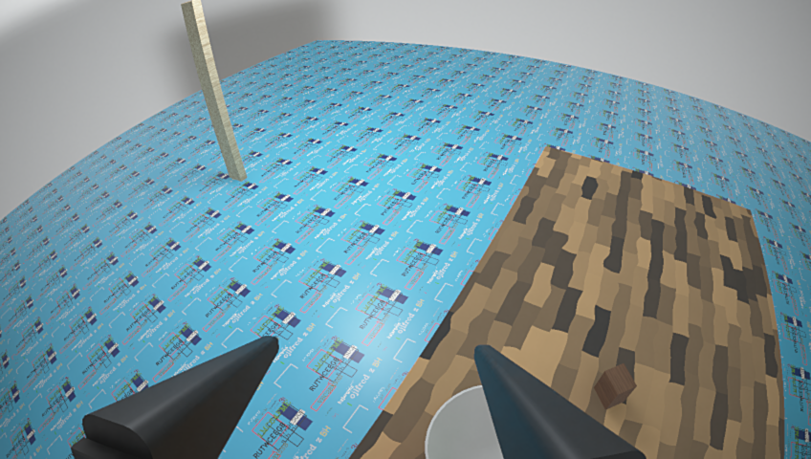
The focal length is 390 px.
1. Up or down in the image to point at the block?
down
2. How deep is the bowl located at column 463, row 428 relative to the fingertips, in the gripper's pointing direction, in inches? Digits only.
11.5
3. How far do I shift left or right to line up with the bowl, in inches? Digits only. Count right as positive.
+3.5
